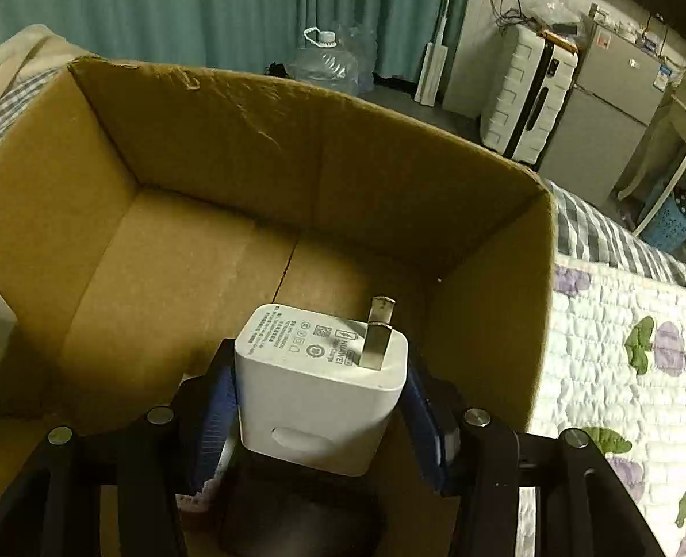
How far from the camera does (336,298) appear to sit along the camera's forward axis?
19.9 centimetres

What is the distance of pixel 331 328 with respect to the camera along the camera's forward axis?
0.348 feet

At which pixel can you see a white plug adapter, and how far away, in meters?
(319, 381), 0.092 meters

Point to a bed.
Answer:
(653,358)

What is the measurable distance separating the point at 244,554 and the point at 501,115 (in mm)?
1572

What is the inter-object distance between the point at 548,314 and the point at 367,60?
1.867 meters

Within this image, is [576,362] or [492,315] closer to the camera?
[492,315]

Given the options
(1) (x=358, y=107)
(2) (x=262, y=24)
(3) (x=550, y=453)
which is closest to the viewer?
(3) (x=550, y=453)

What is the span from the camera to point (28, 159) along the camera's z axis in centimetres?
10.7

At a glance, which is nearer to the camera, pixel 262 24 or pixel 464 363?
pixel 464 363

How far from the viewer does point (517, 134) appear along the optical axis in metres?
1.304

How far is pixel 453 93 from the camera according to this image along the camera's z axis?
1.684 metres

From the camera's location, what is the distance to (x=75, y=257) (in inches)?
6.45

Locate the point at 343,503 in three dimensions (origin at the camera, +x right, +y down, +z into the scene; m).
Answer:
(0.002, 0.099, 0.133)

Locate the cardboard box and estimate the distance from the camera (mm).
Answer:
(262, 157), 150 mm

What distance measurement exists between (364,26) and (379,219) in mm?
1911

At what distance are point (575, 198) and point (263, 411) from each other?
1.010 feet

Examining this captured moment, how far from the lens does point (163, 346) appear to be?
6.99 inches

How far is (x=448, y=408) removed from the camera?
85 millimetres

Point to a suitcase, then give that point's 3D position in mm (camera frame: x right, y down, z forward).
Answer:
[527, 94], at (758, -720, 1148)

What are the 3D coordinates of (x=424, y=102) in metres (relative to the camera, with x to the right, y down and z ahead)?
(0.467, -0.971, 1.765)
